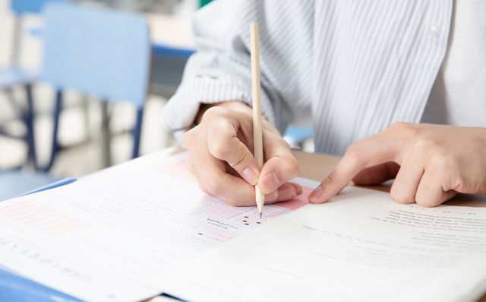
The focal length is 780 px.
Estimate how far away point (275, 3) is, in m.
0.93
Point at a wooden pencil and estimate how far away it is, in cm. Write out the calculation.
Pixel: (256, 106)
Endpoints: (254, 22), (260, 217)
Size in pixels = sqrt((260 - 254)^2 + (217 - 22)^2) = 195 px
Physical size: about 16.5 cm
Distance = focal length * physical size / size in pixels = 780 * 16.5 / 195 = 66.0 cm
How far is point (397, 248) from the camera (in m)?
0.60
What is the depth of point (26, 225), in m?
0.63
